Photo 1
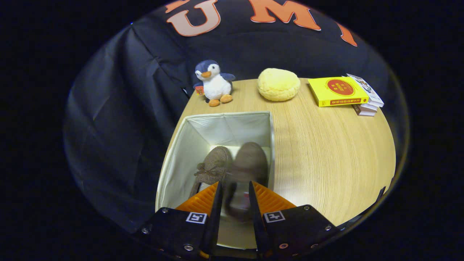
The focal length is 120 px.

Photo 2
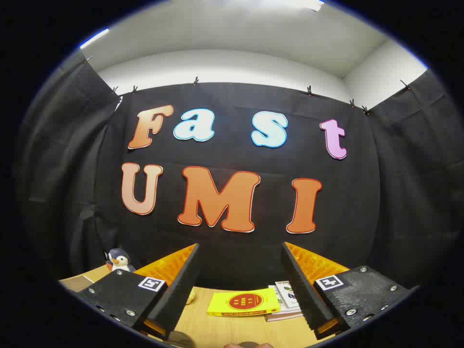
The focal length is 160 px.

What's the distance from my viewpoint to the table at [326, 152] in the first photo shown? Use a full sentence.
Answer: From the lens, the table at [326, 152] in the first photo shown is about 284mm away.
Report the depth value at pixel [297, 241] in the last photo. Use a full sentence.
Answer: Pixel [297, 241] in the last photo appears at a camera distance of 636mm.
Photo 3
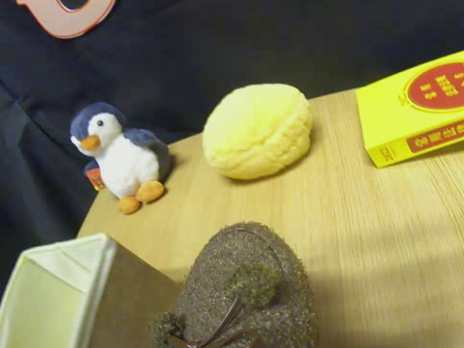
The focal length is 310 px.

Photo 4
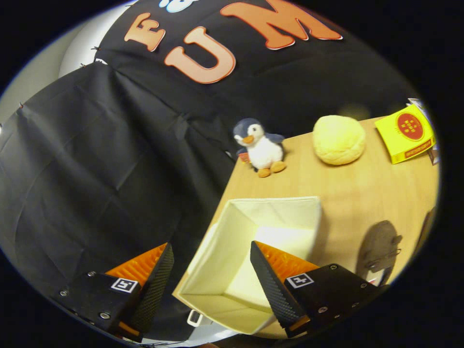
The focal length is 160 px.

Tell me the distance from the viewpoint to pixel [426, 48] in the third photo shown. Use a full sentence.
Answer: Pixel [426, 48] in the third photo shown appears at a camera distance of 472mm.
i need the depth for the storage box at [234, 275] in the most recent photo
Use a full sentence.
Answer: The scene depth at the storage box at [234, 275] in the most recent photo is 312mm.
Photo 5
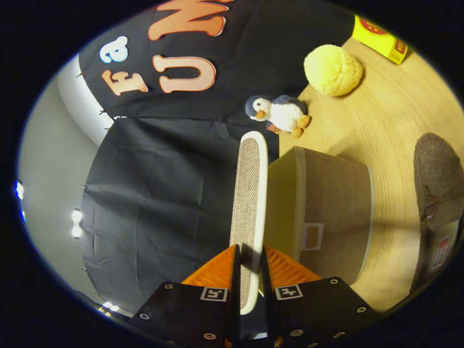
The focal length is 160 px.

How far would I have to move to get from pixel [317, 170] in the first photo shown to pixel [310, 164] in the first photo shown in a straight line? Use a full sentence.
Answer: Measured in 3D, the distance from pixel [317, 170] in the first photo shown to pixel [310, 164] in the first photo shown is 29mm.
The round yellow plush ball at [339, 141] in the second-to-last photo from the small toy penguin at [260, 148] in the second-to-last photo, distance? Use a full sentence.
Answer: Measured point to point, the round yellow plush ball at [339, 141] in the second-to-last photo and the small toy penguin at [260, 148] in the second-to-last photo are 262mm apart.
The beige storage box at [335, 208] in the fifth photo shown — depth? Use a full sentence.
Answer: The camera is separated from the beige storage box at [335, 208] in the fifth photo shown by 172mm.
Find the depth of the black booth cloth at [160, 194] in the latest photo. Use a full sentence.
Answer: Relative to the camera, the black booth cloth at [160, 194] in the latest photo sits at a depth of 890mm.
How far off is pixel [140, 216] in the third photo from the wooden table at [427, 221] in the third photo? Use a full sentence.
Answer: A straight line from the wooden table at [427, 221] in the third photo to pixel [140, 216] in the third photo would be 463mm long.
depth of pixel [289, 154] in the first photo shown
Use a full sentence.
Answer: The depth of pixel [289, 154] in the first photo shown is 321mm.
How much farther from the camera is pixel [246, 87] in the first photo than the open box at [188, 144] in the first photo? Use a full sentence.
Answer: Subtracting the depth of the open box at [188, 144] in the first photo from that of pixel [246, 87] in the first photo gives 273mm.
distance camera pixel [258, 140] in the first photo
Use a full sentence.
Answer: Pixel [258, 140] in the first photo lies at roughly 290mm from the camera.
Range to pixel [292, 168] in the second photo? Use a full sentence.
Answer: The distance from the camera to pixel [292, 168] in the second photo is 716mm.
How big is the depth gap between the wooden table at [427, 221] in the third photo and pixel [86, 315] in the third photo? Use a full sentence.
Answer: Along the optical axis, the wooden table at [427, 221] in the third photo is offset behind pixel [86, 315] in the third photo by 94mm.
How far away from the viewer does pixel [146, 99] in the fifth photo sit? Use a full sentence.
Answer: Looking through the camera, pixel [146, 99] in the fifth photo is about 845mm away.
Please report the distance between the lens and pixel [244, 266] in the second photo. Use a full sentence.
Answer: The camera sees pixel [244, 266] in the second photo at a depth of 628mm.
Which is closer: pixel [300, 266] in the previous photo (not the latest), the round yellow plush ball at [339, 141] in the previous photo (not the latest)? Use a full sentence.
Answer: Comparing pixel [300, 266] in the previous photo (not the latest) and the round yellow plush ball at [339, 141] in the previous photo (not the latest), the smaller distance from the camera belongs to pixel [300, 266] in the previous photo (not the latest).
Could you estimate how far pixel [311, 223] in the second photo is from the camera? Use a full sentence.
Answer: The camera sees pixel [311, 223] in the second photo at a depth of 649mm.
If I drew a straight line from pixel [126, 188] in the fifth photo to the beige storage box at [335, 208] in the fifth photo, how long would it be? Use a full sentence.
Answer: As the crow flies, pixel [126, 188] in the fifth photo to the beige storage box at [335, 208] in the fifth photo is 1131mm.
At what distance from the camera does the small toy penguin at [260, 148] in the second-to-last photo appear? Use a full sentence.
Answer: From where the picture was taken, the small toy penguin at [260, 148] in the second-to-last photo is about 519mm away.
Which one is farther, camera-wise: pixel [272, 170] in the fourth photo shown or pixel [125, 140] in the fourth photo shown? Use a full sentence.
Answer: Between pixel [272, 170] in the fourth photo shown and pixel [125, 140] in the fourth photo shown, the one lying at greater depth is pixel [125, 140] in the fourth photo shown.
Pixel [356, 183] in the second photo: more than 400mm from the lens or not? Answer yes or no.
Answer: Yes.
